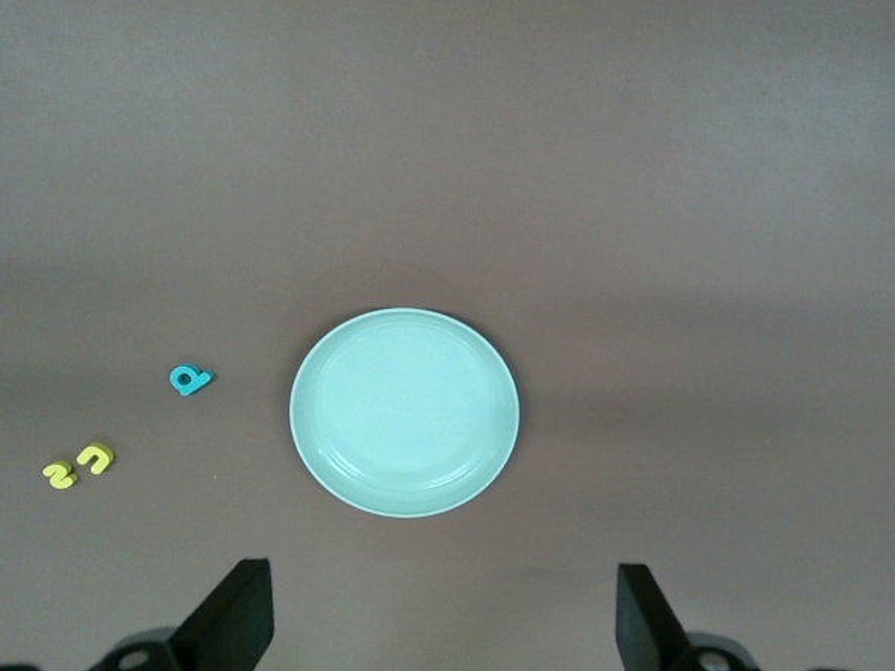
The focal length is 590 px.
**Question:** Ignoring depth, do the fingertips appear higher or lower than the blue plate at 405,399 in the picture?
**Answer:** In the picture, the fingertips appear lower than the blue plate at 405,399.

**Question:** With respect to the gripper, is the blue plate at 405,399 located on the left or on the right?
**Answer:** I'm going with left.

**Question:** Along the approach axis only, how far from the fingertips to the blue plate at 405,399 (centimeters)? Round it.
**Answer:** It's 37cm.

